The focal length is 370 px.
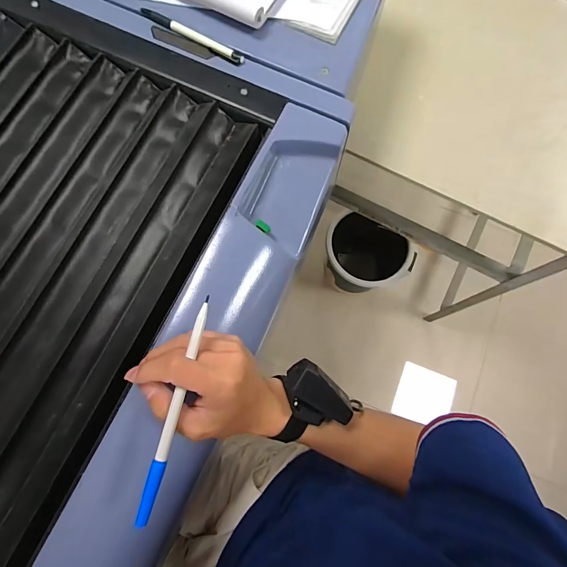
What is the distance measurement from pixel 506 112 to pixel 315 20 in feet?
1.537

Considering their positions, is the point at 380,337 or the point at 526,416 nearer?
the point at 380,337

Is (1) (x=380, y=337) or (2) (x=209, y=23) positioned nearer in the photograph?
(2) (x=209, y=23)

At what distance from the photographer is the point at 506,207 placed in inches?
24.65

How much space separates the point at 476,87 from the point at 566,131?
18.1 centimetres

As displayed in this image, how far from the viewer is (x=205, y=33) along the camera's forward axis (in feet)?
1.403

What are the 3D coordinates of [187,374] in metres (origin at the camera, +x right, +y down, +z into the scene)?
(-0.073, 0.069, 0.278)

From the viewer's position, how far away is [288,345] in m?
1.130

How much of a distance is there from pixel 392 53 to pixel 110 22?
505 millimetres

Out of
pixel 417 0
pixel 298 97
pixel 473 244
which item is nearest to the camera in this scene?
pixel 298 97

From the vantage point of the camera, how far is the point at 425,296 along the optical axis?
1322 mm

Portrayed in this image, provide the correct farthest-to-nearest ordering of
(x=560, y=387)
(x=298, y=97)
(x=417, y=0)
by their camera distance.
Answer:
1. (x=560, y=387)
2. (x=417, y=0)
3. (x=298, y=97)

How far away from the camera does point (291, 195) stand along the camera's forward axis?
42.7 centimetres

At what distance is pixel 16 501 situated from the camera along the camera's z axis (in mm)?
331

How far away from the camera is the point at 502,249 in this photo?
1226 millimetres

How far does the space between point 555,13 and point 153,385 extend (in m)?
1.025

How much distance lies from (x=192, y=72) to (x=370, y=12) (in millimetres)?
233

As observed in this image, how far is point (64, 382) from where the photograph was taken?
34.4 cm

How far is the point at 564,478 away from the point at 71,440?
1.812 meters

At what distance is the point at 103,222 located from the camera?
1.249 feet

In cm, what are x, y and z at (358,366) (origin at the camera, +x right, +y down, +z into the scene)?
(25.2, 27.9, 123.1)

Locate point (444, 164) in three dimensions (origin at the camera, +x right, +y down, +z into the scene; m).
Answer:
(0.289, -0.214, 0.659)

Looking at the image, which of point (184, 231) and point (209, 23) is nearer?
point (184, 231)
